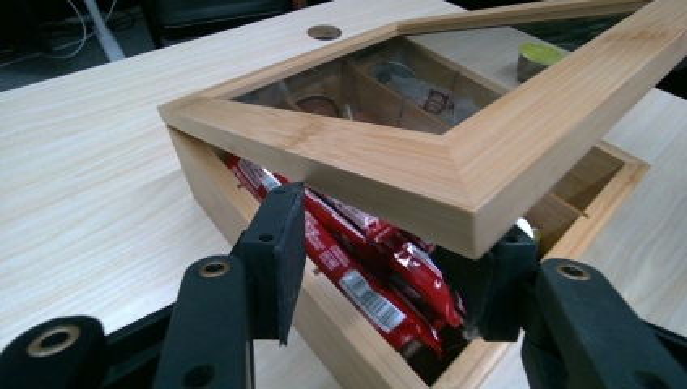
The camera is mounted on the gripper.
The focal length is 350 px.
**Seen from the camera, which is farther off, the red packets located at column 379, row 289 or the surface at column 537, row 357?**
the red packets located at column 379, row 289

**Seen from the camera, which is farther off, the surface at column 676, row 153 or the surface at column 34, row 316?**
the surface at column 676, row 153

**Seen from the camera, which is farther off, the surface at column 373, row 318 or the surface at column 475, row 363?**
the surface at column 373, row 318

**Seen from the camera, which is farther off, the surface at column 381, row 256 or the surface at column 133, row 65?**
the surface at column 133, row 65

